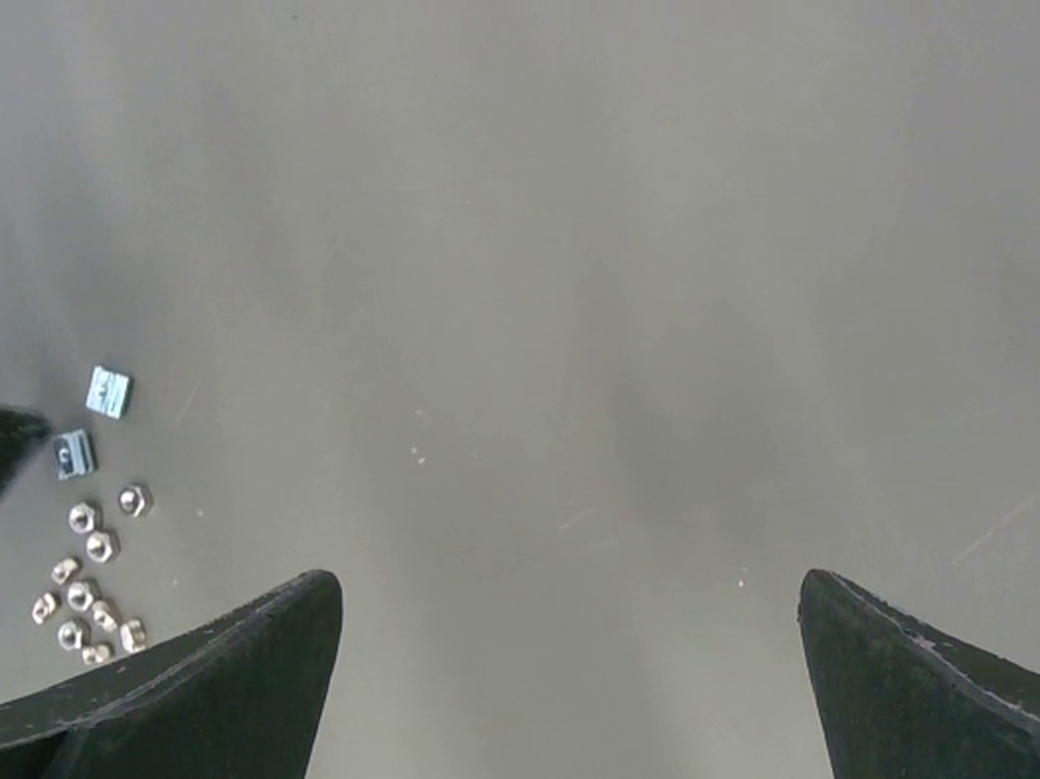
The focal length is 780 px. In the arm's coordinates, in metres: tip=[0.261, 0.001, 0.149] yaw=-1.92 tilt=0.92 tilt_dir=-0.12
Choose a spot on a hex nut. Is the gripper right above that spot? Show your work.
Hex nut: at (137, 499)
Where the gripper would land: (684, 542)
Gap right in the picture ≈ -0.247 m
Gap up in the picture ≈ 0.014 m
Picture right, in the arm's axes = (cos(yaw), sin(yaw)) = (cos(-1.92), sin(-1.92)) = (-0.342, -0.940)
Picture up, in the arm's axes = (-sin(yaw), cos(yaw)) = (0.940, -0.342)
Move = gap right × picture right + gap up × picture up = -0.247 × (-0.342, -0.940) + 0.014 × (0.940, -0.342) = (0.098, 0.227) m
New position = tip + move = (0.261, 0.001) + (0.098, 0.227) = (0.359, 0.228) m
Length of the move = √(0.098² + 0.227²) = 0.247 m
Lined up (within 0.02 m)? 0.247 ≥ 0.02, so no
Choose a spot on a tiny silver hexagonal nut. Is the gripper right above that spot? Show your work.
Tiny silver hexagonal nut: at (84, 515)
Where the gripper would land: (684, 542)
Gap right in the picture ≈ -0.279 m
Gap up in the picture ≈ 0.007 m
Picture right, in the arm's axes = (cos(yaw), sin(yaw)) = (cos(-1.92), sin(-1.92)) = (-0.342, -0.940)
Picture up, in the arm's axes = (-sin(yaw), cos(yaw)) = (0.940, -0.342)
Move = gap right × picture right + gap up × picture up = -0.279 × (-0.342, -0.940) + 0.007 × (0.940, -0.342) = (0.102, 0.260) m
New position = tip + move = (0.261, 0.001) + (0.102, 0.260) = (0.363, 0.261) m
Length of the move = √(0.102² + 0.260²) = 0.279 m
Lined up (within 0.02 m)? 0.279 ≥ 0.02, so no
